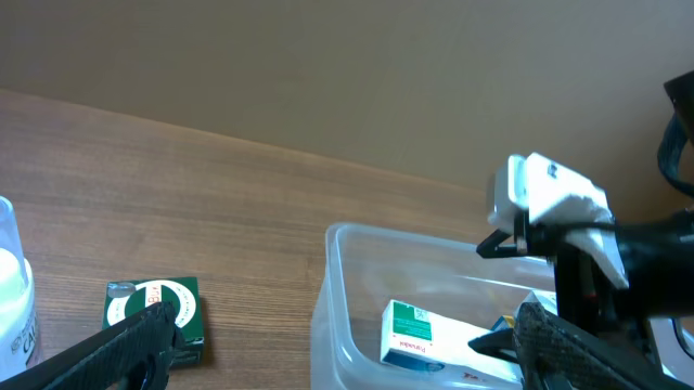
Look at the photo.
- the container at 425,271 lateral position vs fingertips: right 7.0 cm
- the white bottle L-R distance from jaws: left 14.4 cm
- gripper line-up move for the green-and-white Panadol box at 425,339: right 6.5 cm, then down 16.6 cm
- the green box at 175,290 offset left or right of the fingertips: left 13.1 cm
- gripper advance to level with the green box at 175,290: 13.6 cm
- Aim at the white bottle image vertical direction: down
